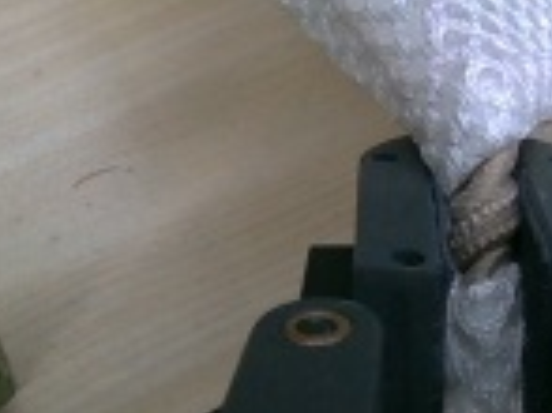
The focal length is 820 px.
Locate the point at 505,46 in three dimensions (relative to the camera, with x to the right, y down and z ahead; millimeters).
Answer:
(30, -21, 104)

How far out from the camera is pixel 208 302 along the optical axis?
0.169m

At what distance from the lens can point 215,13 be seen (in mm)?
192

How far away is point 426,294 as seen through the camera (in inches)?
3.11

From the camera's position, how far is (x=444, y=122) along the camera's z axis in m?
0.099

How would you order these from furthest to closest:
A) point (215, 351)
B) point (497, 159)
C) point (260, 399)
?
point (215, 351)
point (497, 159)
point (260, 399)

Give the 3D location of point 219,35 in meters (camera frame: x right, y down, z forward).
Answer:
(-0.012, -0.039, 0.191)

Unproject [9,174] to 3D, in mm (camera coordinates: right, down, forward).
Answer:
(-52, -6, 172)

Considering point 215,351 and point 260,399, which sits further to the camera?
point 215,351

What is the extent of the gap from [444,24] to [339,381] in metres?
0.053

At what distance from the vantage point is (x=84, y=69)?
0.599 feet

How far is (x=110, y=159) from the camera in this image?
176 millimetres

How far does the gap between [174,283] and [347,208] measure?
40mm

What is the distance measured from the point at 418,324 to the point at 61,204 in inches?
4.28

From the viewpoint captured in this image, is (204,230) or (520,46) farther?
(204,230)

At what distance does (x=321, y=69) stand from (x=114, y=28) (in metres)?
0.046

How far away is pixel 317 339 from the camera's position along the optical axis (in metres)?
0.072

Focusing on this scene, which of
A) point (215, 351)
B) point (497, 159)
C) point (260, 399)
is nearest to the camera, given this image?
point (260, 399)

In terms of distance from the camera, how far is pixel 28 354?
0.161 m

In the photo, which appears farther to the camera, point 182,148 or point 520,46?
point 182,148

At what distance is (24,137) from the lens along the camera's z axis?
175mm

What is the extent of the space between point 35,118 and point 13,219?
0.022 metres

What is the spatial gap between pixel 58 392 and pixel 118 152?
0.163 ft
